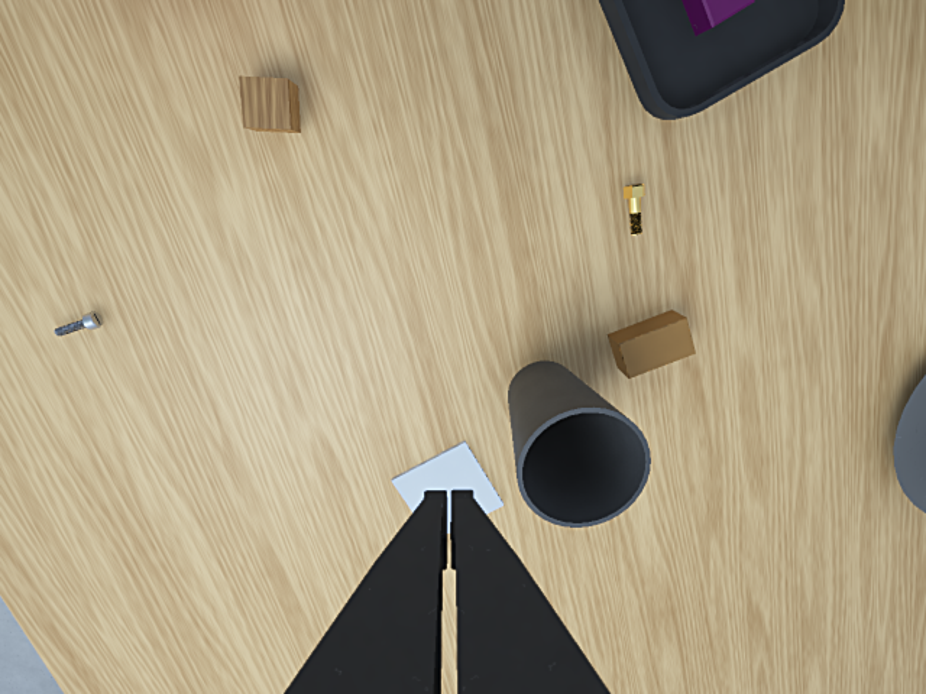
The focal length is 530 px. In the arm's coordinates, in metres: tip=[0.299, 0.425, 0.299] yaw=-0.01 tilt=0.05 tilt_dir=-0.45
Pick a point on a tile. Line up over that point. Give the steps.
Tile: pixel (449, 476)
Spot straight below the gripper: (434, 311)
Offset right in the picture: about 0.008 m
Offset up in the picture: about -0.131 m
Picture right, in the arm's axes = (cos(yaw), sin(yaw)) = (cos(-0.01), sin(-0.01)) = (1.000, -0.010)
Picture up, in the arm's axes = (-sin(yaw), cos(yaw)) = (0.010, 1.000)
Move = offset right * picture right + offset up * picture up = 0.008 * (1.000, -0.010) + (-0.131) * (0.010, 1.000) = (0.007, -0.131) m
Goal = tip + move = (0.299, 0.425) + (0.007, -0.131) = (0.306, 0.294) m
Distance to move = sqrt(0.007^2 + (-0.131)^2) = 0.131 m
Lined up before moving (within 0.02 m)? 0.131 >= 0.02, so no
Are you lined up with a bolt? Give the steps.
Bolt: pixel (634, 206)
Spot straight below the gripper: (434, 311)
Offset right in the picture: about 0.134 m
Offset up in the picture: about 0.071 m
Picture right, in the arm's axes = (cos(yaw), sin(yaw)) = (cos(-0.01), sin(-0.01)) = (1.000, -0.010)
Picture up, in the arm's axes = (-sin(yaw), cos(yaw)) = (0.010, 1.000)
Move = offset right * picture right + offset up * picture up = 0.134 * (1.000, -0.010) + 0.071 * (0.010, 1.000) = (0.135, 0.070) m
Goal = tip + move = (0.299, 0.425) + (0.135, 0.070) = (0.434, 0.495) m
Distance to move = sqrt(0.135^2 + 0.070^2) = 0.152 m
Lined up (within 0.02 m)? 0.152 >= 0.02, so no
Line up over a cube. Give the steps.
Cube: pixel (269, 104)
Spot straight below the gripper: (434, 311)
Offset right in the picture: about -0.091 m
Offset up in the picture: about 0.130 m
Picture right, in the arm's axes = (cos(yaw), sin(yaw)) = (cos(-0.01), sin(-0.01)) = (1.000, -0.010)
Picture up, in the arm's axes = (-sin(yaw), cos(yaw)) = (0.010, 1.000)
Move = offset right * picture right + offset up * picture up = -0.091 * (1.000, -0.010) + 0.130 * (0.010, 1.000) = (-0.090, 0.131) m
Goal = tip + move = (0.299, 0.425) + (-0.090, 0.131) = (0.209, 0.556) m
Distance to move = sqrt((-0.090)^2 + 0.131^2) = 0.159 m
Lined up before moving (within 0.02 m)? 0.159 >= 0.02, so no
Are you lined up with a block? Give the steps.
Block: pixel (651, 343)
Spot straight below the gripper: (434, 311)
Offset right in the picture: about 0.150 m
Offset up in the picture: about -0.020 m
Picture right, in the arm's axes = (cos(yaw), sin(yaw)) = (cos(-0.01), sin(-0.01)) = (1.000, -0.010)
Picture up, in the arm's axes = (-sin(yaw), cos(yaw)) = (0.010, 1.000)
Move = offset right * picture right + offset up * picture up = 0.150 * (1.000, -0.010) + (-0.020) * (0.010, 1.000) = (0.150, -0.022) m
Goal = tip + move = (0.299, 0.425) + (0.150, -0.022) = (0.449, 0.403) m
Distance to move = sqrt(0.150^2 + (-0.022)^2) = 0.152 m
Lined up (within 0.02 m)? 0.152 >= 0.02, so no
